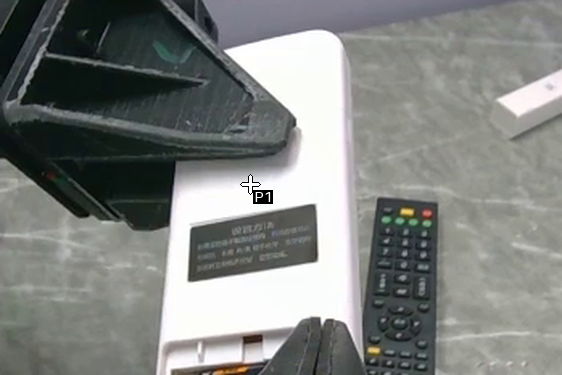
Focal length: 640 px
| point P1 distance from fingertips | 0.053 metres |
